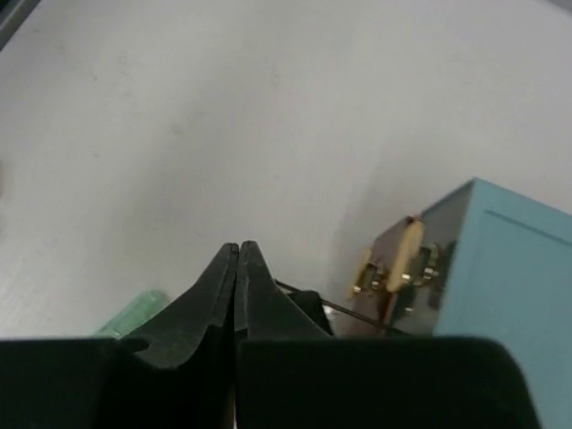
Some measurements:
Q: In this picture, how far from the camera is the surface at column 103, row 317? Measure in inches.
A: It's 13 in away.
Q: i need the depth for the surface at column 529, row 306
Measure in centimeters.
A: It's about 22 cm away.
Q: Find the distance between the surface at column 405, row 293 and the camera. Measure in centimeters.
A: Roughly 27 cm.
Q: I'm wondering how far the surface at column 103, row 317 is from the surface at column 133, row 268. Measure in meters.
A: It's about 0.04 m.
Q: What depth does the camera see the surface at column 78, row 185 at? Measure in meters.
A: Roughly 0.35 m from the viewpoint.
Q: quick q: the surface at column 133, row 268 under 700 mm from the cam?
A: yes
